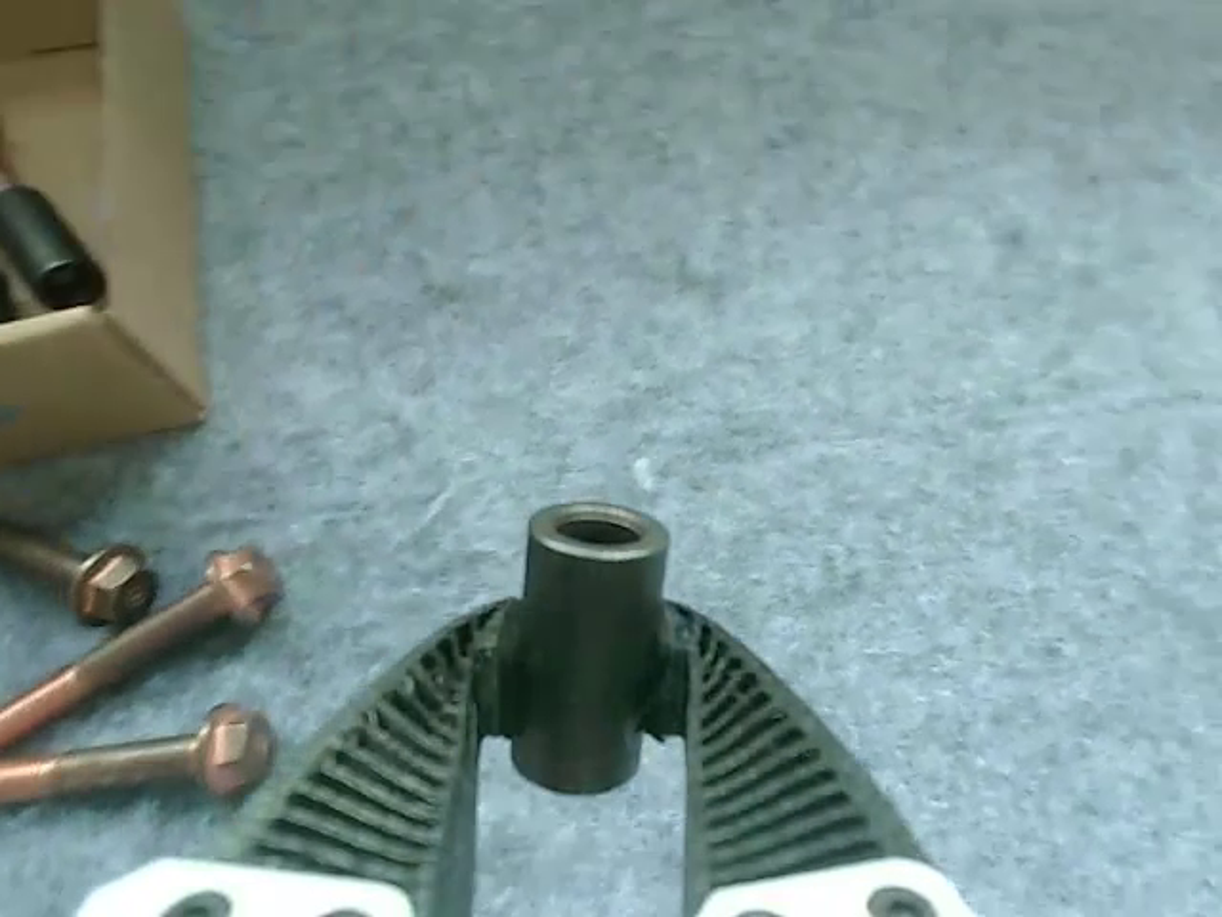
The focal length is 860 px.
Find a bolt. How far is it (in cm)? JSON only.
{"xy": [134, 648], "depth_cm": 20.3}
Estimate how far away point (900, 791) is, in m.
0.20
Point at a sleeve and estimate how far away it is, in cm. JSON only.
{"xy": [589, 640], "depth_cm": 10.4}
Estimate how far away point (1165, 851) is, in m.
0.19
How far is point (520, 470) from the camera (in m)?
0.23
